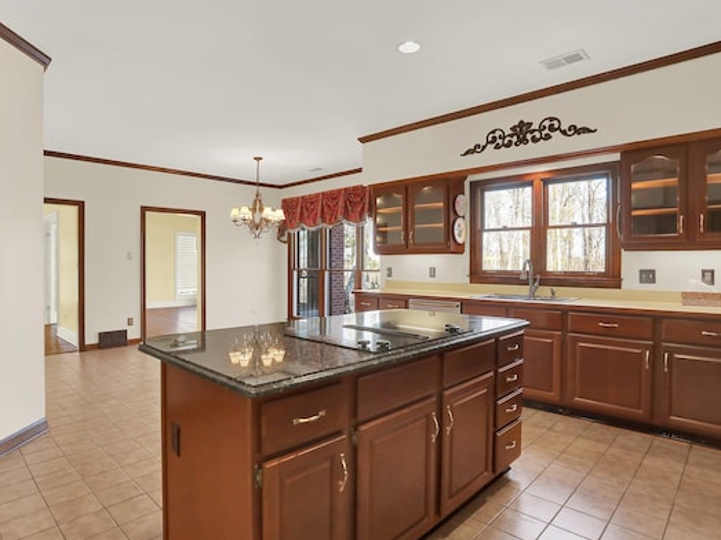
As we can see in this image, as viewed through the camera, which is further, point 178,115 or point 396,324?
point 178,115

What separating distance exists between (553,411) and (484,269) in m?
1.52

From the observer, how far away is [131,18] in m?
2.64

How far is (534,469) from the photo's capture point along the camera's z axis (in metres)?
2.81

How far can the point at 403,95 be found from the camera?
3979 millimetres

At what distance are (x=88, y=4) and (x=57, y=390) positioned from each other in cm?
347

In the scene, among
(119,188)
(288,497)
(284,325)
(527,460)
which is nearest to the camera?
(288,497)

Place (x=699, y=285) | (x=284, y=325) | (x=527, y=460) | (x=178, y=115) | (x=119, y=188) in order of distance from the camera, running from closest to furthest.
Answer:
(x=284, y=325), (x=527, y=460), (x=699, y=285), (x=178, y=115), (x=119, y=188)

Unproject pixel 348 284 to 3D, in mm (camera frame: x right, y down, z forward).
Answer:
(-205, 228, 7186)

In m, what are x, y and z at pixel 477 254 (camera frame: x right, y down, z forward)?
(1.21, -0.16, 4.79)

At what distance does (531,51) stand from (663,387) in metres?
2.51

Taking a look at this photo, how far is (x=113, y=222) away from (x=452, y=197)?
464cm

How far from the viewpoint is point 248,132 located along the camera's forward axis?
196 inches

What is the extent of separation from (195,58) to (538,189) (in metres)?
3.16

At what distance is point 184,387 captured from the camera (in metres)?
1.63

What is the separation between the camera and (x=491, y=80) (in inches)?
145

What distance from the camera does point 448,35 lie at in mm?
2926

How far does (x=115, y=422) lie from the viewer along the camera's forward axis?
3.48 metres

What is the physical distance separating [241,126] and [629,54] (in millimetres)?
3443

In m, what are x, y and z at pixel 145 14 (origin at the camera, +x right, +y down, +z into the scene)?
(-1.26, -1.49, 2.60)

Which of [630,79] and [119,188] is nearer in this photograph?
[630,79]

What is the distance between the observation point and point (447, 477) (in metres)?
2.10

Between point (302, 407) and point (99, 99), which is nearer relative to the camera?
point (302, 407)
